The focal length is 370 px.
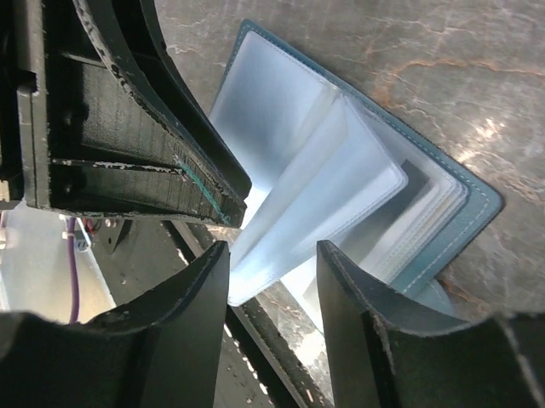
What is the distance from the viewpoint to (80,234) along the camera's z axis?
41.1 centimetres

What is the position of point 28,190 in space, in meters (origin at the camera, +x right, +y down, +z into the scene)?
(-0.094, -0.005, 0.141)

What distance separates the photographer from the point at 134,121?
14.4 centimetres

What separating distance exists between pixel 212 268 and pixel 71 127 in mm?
83

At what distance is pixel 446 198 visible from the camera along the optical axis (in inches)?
5.81

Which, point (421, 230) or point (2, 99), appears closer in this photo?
point (2, 99)

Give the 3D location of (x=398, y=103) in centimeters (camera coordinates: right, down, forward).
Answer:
(5.6, -4.5, 16.2)

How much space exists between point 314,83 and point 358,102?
27mm

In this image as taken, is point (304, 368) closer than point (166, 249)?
Yes

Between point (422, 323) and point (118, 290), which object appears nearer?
point (422, 323)

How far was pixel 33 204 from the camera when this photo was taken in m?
0.144

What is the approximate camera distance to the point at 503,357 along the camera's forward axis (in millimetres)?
33

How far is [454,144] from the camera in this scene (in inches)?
5.74

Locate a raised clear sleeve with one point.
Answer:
(316, 187)

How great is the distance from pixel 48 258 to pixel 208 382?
49.4 centimetres

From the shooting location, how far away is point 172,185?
158 millimetres

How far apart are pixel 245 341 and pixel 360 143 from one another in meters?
0.149

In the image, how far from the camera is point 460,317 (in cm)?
14.4
